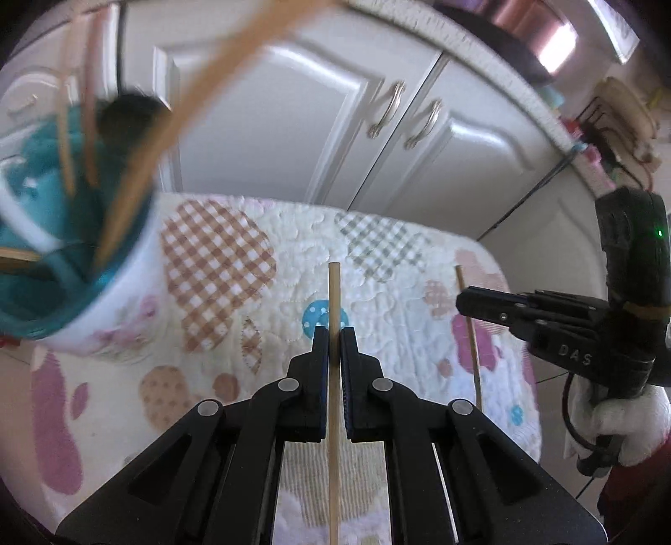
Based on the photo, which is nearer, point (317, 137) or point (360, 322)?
point (360, 322)

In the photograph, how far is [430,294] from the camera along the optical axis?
27.6cm

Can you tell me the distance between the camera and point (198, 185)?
16.26 inches

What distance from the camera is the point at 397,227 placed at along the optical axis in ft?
1.006

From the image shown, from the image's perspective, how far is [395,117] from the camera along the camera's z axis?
1.133ft

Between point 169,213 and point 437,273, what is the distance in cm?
30.4

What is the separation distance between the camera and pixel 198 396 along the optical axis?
0.499 feet

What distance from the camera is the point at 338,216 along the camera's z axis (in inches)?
11.12

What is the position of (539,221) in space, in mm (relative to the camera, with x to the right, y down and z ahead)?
(526, -132, 487)

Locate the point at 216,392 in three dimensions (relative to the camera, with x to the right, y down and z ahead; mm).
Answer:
(-83, 85, 159)

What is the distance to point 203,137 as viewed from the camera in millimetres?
329

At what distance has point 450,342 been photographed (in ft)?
0.830

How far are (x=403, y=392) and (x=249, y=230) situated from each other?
0.670ft

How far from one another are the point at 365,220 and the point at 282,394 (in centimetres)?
24.6

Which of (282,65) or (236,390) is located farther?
(282,65)

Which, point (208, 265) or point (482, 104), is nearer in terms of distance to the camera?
point (208, 265)

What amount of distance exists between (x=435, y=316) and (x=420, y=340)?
3.8 centimetres
